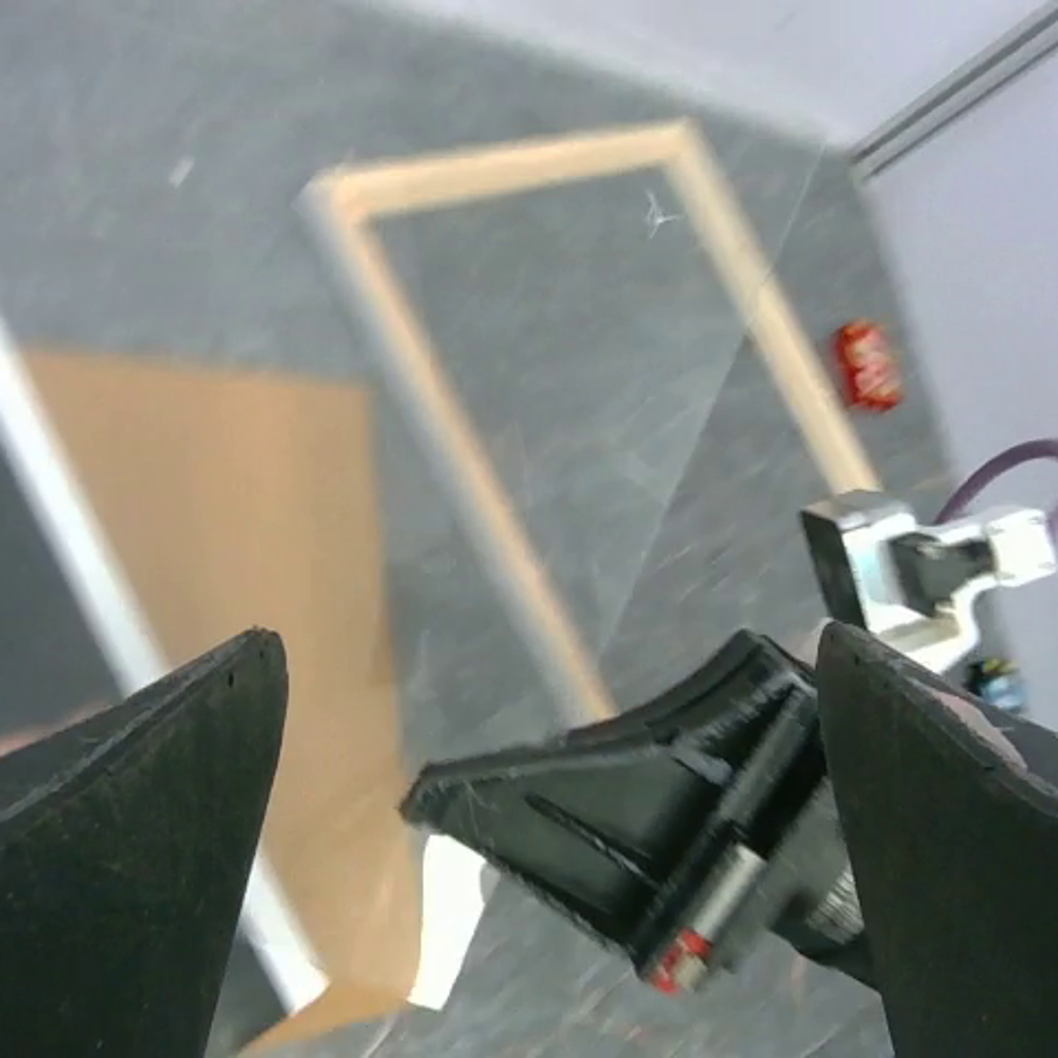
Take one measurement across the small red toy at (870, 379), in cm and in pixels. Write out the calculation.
True span ≈ 7.4 cm
Edges: (858, 323), (878, 411)
Apparent span = √((878 − 858)² + (411 − 323)²) = 90 px
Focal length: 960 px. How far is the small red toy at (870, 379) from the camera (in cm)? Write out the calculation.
Depth = focal length × true span / apparent span = 960 × 7.4 / 90 = 78.9 cm
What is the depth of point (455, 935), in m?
0.450
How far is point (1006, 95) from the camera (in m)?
0.824
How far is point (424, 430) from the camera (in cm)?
51.8
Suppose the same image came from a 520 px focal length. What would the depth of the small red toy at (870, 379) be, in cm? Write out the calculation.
Depth = focal length × true span / apparent span = 520 × 7.4 / 90 = 42.8 cm
